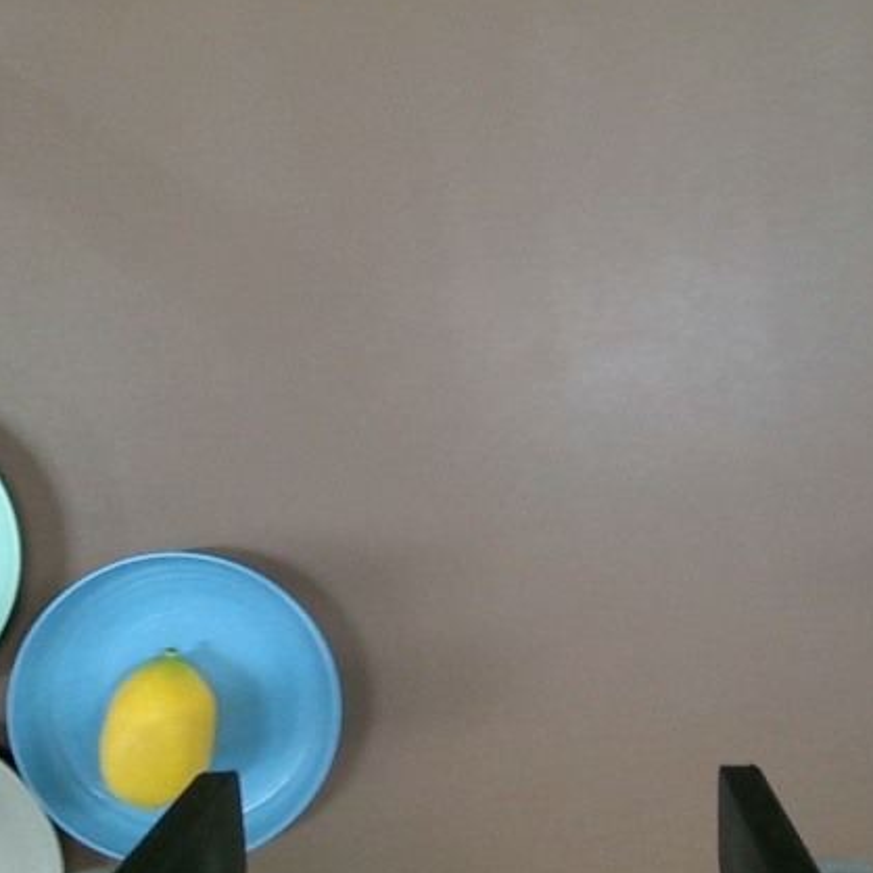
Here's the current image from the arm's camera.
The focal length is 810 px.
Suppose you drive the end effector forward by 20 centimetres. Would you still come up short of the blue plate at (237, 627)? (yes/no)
yes
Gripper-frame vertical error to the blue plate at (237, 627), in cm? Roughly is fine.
7 down
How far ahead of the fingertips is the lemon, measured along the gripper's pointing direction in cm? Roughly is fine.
29
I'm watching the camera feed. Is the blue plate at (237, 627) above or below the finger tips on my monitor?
above
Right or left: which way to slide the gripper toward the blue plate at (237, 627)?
left
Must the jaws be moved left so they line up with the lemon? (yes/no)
yes
